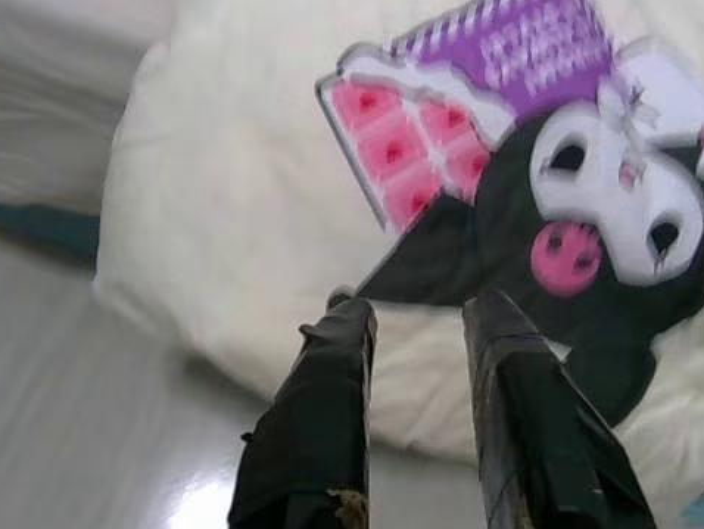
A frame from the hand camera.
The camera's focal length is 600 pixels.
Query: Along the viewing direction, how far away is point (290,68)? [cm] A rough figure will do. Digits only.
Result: 29
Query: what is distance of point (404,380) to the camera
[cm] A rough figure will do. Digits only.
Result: 32
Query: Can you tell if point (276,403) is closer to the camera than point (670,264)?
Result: yes
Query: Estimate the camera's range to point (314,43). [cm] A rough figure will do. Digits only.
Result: 29
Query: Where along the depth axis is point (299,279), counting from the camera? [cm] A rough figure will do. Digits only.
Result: 29
